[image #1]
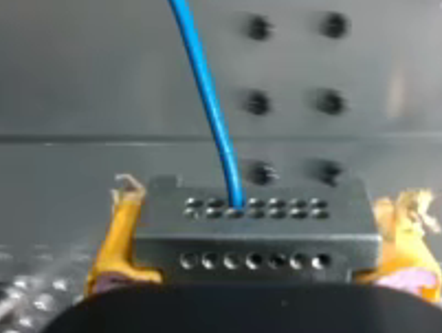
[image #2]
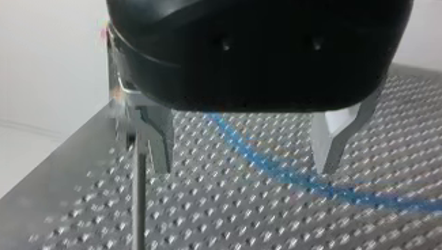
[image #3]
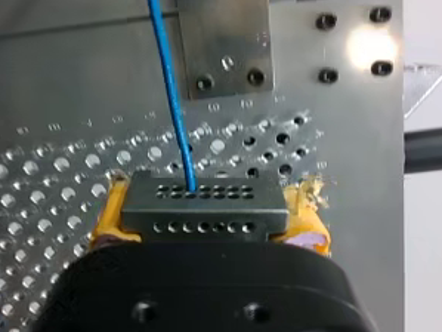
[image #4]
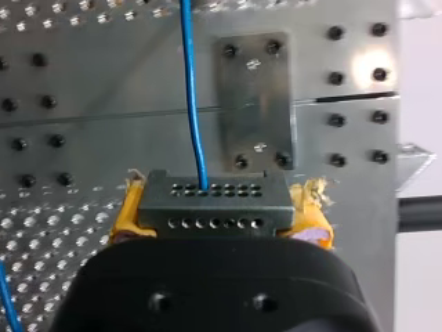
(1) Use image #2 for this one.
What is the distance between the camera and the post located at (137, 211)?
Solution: 10.1 inches
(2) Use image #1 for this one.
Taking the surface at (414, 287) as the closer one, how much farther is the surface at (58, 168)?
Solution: 7.3 inches
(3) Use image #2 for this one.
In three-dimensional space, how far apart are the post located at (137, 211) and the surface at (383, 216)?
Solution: 8.7 inches
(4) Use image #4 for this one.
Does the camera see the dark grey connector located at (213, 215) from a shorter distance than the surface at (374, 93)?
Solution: Yes
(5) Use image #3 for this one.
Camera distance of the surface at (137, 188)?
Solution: 4.9 inches
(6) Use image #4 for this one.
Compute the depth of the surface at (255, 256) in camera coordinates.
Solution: 3.2 inches
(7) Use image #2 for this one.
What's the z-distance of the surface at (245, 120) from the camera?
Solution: 19.0 inches
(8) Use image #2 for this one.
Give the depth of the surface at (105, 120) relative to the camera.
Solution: 17.9 inches
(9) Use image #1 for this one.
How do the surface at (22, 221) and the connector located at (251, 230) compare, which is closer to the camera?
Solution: The connector located at (251, 230)
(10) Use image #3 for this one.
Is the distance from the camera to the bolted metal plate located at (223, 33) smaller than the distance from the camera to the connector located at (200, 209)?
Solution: No
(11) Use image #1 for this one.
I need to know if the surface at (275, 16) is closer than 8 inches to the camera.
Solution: No
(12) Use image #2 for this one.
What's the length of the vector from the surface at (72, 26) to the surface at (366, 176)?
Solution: 46.8 inches
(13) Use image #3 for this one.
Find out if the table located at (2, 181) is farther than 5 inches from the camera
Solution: Yes
